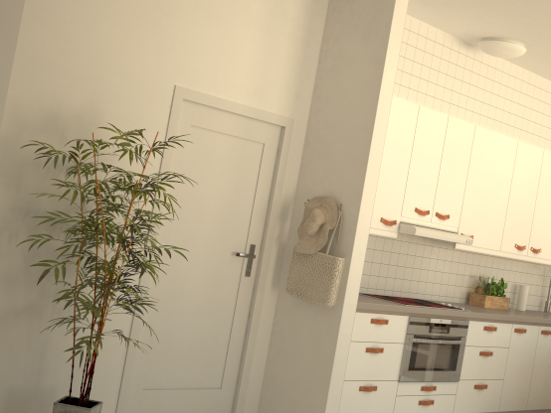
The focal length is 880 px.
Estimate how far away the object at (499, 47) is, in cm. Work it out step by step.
Endpoints: (478, 42), (525, 52)
Actual span ≈ 35.1 cm
Span in pixels = √((525 - 478)² + (52 - 42)²) = 48 px
Distance from the camera = focal length · actual span / span in pixels = 880 · 35.1 / 48 = 643.5 cm
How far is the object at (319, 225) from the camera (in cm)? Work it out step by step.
Endpoints: (326, 196), (308, 254)
Actual span ≈ 38.8 cm
Span in pixels = √((326 - 308)² + (254 - 196)²) = 61 px
Distance from the camera = focal length · actual span / span in pixels = 880 · 38.8 / 61 = 559.7 cm
